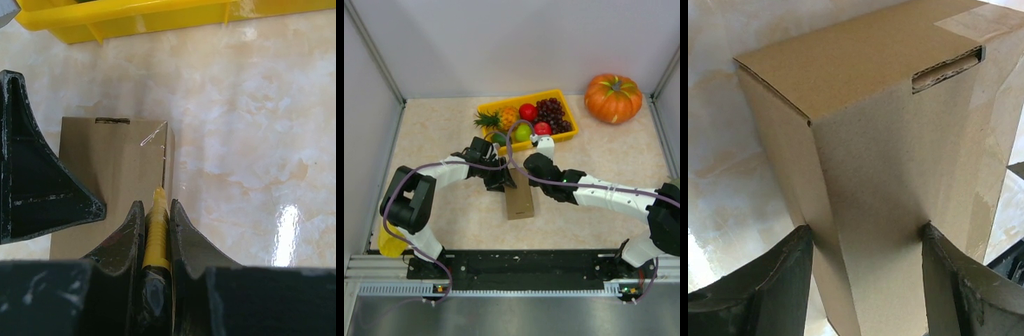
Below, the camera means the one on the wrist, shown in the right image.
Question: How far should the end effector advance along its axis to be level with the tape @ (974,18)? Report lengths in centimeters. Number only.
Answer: 3.5

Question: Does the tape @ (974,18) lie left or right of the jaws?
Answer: right

